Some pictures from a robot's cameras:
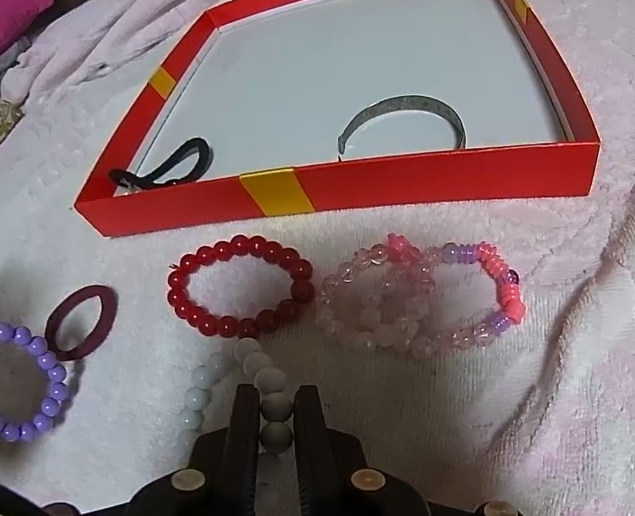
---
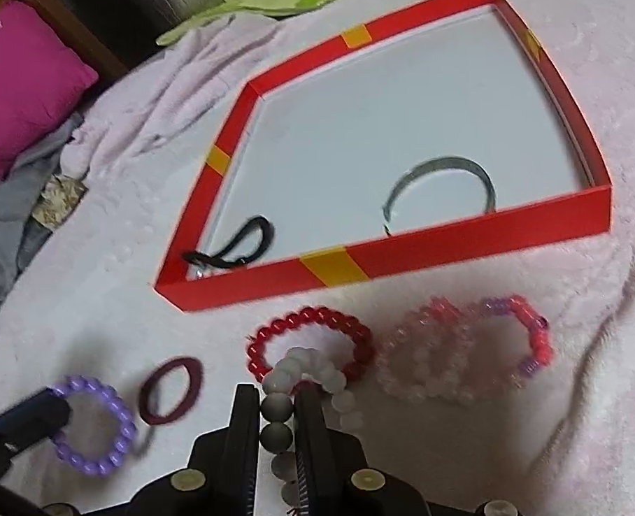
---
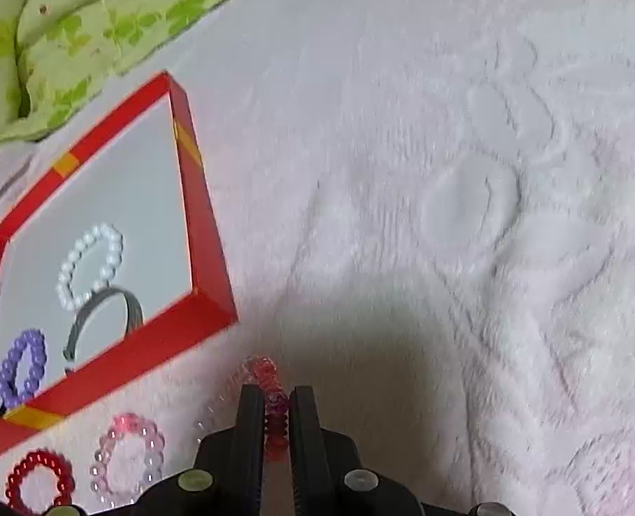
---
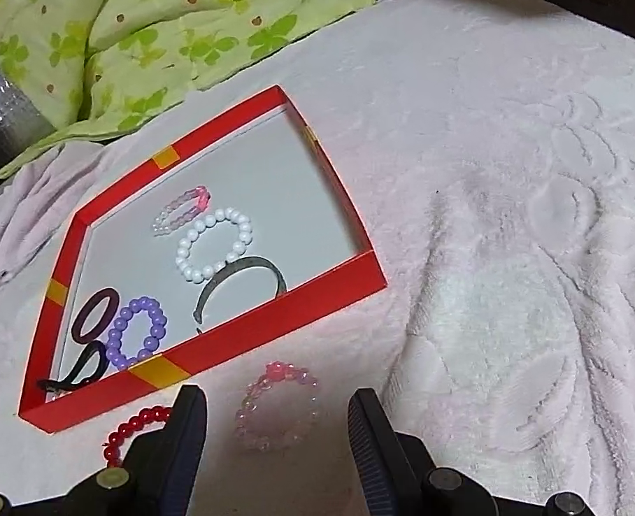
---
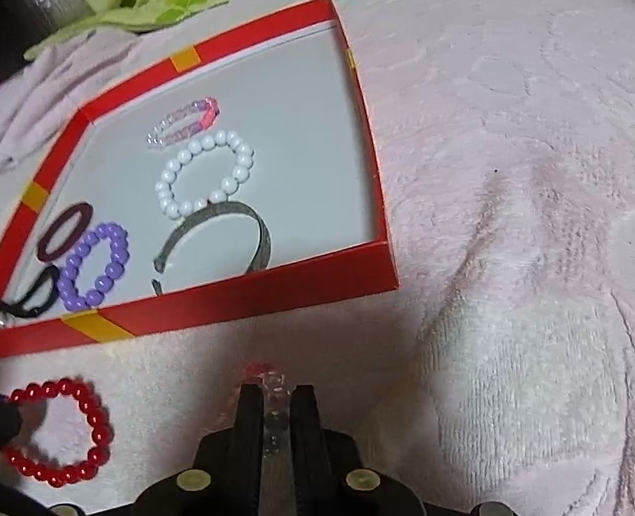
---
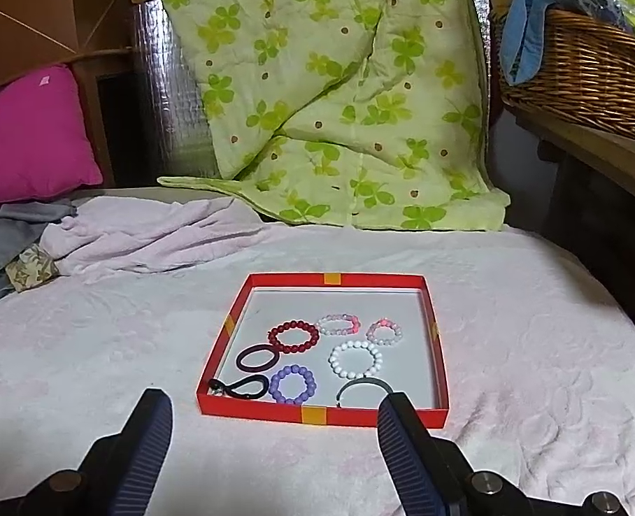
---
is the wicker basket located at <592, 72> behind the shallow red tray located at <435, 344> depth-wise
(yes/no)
Yes.
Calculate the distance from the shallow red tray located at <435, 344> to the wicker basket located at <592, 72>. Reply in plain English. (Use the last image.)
Just about 59.4 cm.
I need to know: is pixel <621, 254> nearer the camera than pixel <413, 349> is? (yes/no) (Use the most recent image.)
No.
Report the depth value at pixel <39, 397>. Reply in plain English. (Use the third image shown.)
That's 17.8 cm.
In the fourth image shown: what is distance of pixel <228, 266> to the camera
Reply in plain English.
That's 28.3 cm.
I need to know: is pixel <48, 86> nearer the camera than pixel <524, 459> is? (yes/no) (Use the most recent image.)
No.
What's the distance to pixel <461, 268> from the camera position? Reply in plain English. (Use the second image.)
Its depth is about 19.4 cm.
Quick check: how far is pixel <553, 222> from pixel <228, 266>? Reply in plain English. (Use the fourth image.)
Close to 20.5 cm.
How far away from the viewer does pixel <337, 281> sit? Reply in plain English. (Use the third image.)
Maybe 17.6 cm.
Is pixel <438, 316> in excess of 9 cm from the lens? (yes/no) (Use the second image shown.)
Yes.
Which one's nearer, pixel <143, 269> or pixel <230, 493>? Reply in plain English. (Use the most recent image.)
Pixel <230, 493> is closest.
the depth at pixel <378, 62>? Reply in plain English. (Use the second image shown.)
It's roughly 34.5 cm from the lens.
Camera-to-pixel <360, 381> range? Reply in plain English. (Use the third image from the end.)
Pixel <360, 381> sits about 19.7 cm away.
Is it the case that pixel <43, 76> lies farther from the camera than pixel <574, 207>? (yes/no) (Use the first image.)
Yes.
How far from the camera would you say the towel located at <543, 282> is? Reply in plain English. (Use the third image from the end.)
Roughly 19.2 cm from the viewpoint.
